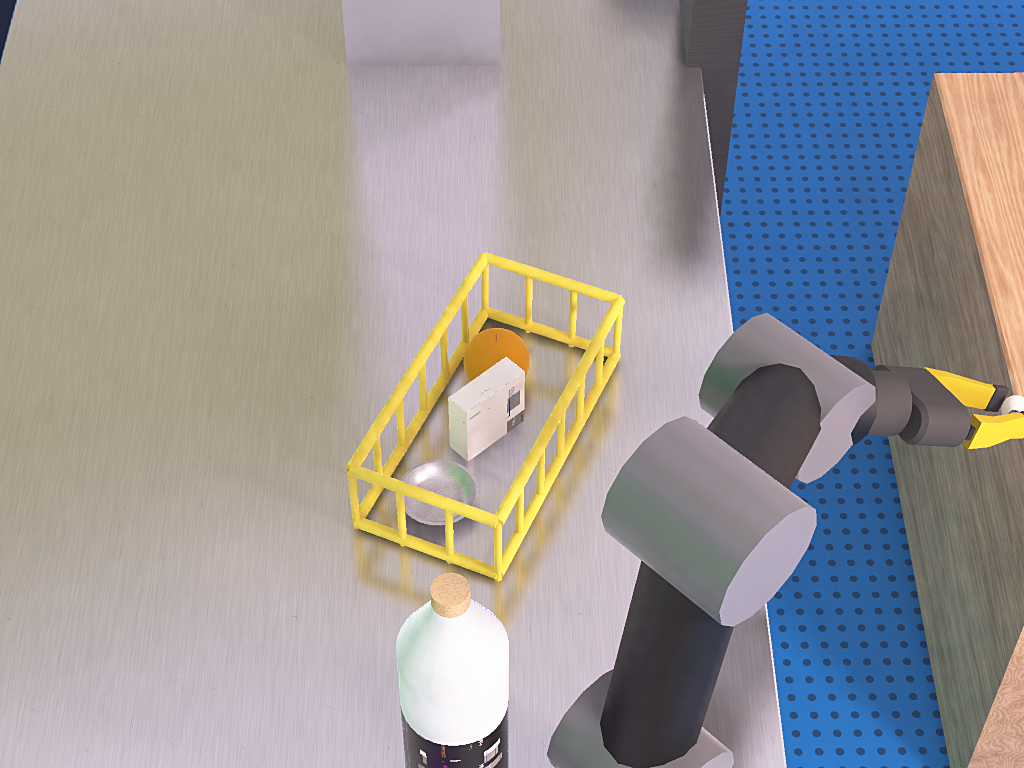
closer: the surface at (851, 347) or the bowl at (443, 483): the bowl at (443, 483)
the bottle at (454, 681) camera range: 139 centimetres
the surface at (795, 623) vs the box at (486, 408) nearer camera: the box at (486, 408)
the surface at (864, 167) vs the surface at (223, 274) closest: the surface at (223, 274)
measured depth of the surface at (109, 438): 185 centimetres
